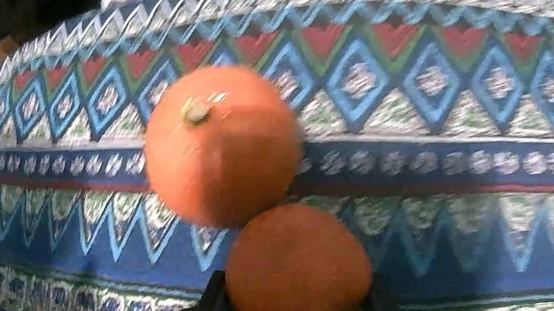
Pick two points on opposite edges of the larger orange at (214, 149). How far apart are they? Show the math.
Physical size ~ 5.8 cm
Endpoints: (153, 190), (285, 103)
Size in the image = sqrt((285 - 153)**2 + (190 - 103)**2) = 158 px
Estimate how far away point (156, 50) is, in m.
0.178
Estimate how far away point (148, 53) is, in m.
0.179
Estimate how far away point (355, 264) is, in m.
0.095
